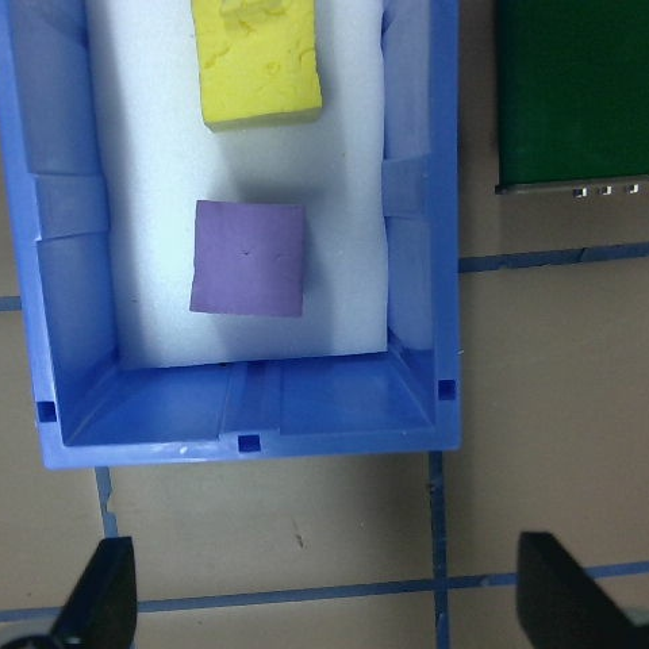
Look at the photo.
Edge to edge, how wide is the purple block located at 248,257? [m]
Somewhere near 0.06 meters.

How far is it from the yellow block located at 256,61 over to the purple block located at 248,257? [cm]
Around 10 centimeters.

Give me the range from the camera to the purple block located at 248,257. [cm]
Depth: 34 centimeters.

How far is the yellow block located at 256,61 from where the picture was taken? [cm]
Maybe 31 centimeters.

